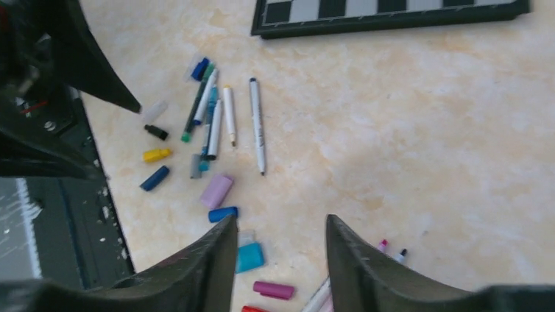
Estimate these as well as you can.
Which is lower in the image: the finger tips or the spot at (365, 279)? The spot at (365, 279) is lower in the image.
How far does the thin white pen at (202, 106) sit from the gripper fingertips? The thin white pen at (202, 106) is located 309 mm from the end effector's fingertips.
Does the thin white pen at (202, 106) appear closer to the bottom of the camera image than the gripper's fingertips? No.
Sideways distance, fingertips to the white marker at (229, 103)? To be in line with the white marker at (229, 103), the fingertips should slide 74 mm to the left.
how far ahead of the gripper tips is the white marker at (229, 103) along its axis To be level with the white marker at (229, 103), the gripper must still advance 257 mm.
